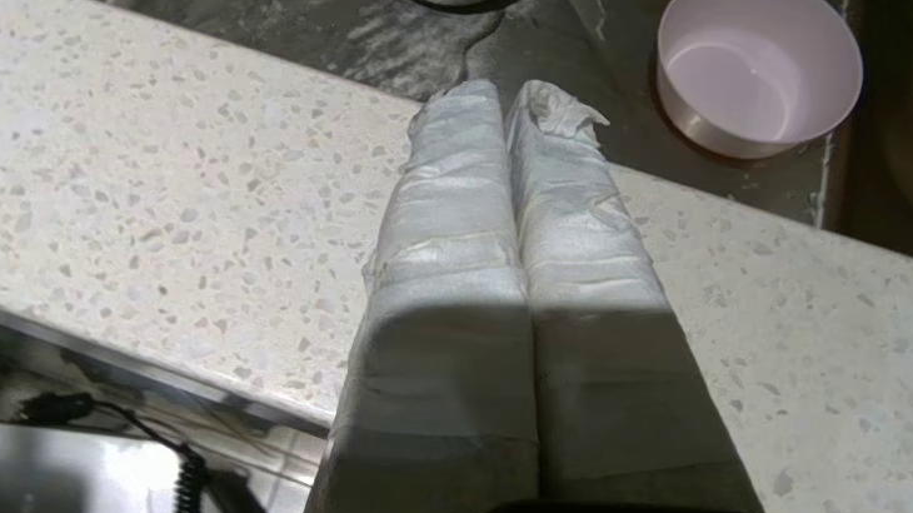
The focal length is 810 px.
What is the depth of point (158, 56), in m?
0.244
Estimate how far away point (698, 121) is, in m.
0.464
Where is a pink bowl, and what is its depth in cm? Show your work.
Pixel: (762, 66)
Opposite edges: (658, 65), (862, 65)
Span in the image = 862 - 658 = 204 px
Actual span ≈ 11.7 cm
Depth = focal length * actual span / span in the image = 810 * 11.7 / 204 = 46.5 cm
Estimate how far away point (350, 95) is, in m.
0.243
